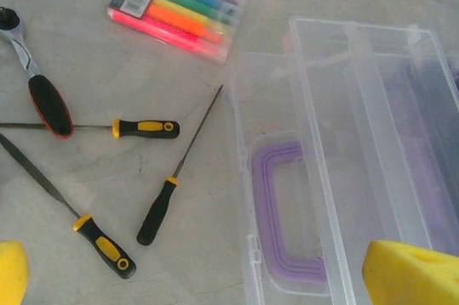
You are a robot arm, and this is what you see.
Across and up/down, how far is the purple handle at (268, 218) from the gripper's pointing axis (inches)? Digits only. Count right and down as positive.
(2.8, 5.3)
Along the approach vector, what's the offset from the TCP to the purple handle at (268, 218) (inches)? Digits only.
6.9
